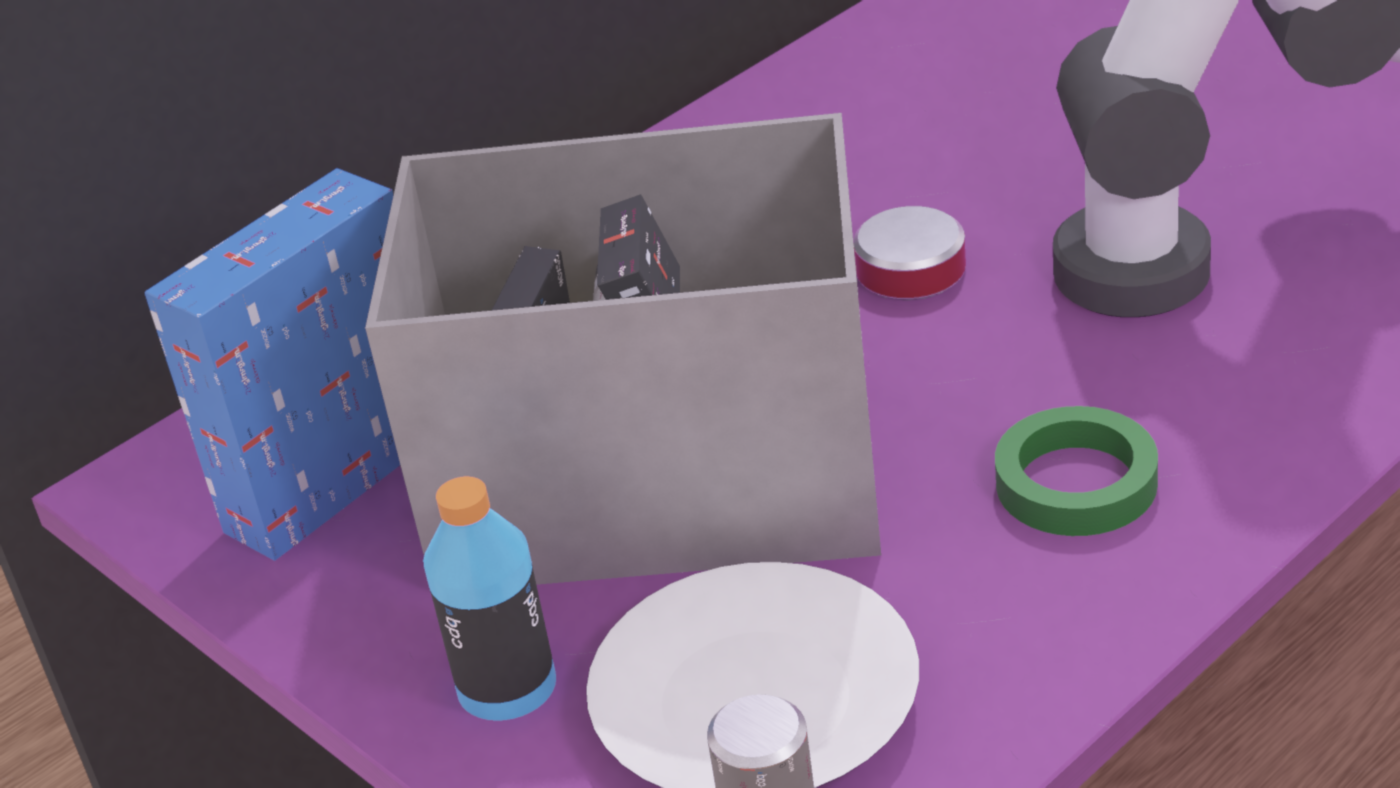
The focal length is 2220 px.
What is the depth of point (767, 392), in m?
1.385
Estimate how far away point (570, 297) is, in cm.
157.9
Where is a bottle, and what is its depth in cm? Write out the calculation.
Position in the image: (487, 606)
Edges: (435, 610), (536, 585)
Apparent span = √((536 - 435)² + (610 - 585)²) = 104 px
Actual span ≈ 6.2 cm
Depth = focal length × actual span / apparent span = 2220 × 6.2 / 104 = 132.3 cm
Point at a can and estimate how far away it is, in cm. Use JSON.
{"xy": [909, 253], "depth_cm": 167.9}
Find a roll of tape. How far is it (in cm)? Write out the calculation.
Position in the image: (1083, 506)
Edges: (995, 471), (1157, 471)
Apparent span = 1157 - 995 = 162 px
Actual span ≈ 10.6 cm
Depth = focal length × actual span / apparent span = 2220 × 10.6 / 162 = 145.3 cm
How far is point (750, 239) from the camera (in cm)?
154.8
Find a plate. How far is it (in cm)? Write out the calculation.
Position in the image: (747, 651)
Edges: (589, 676), (918, 673)
Apparent span = √((918 - 589)² + (676 - 673)²) = 329 px
Actual span ≈ 20.3 cm
Depth = focal length × actual span / apparent span = 2220 × 20.3 / 329 = 137.0 cm
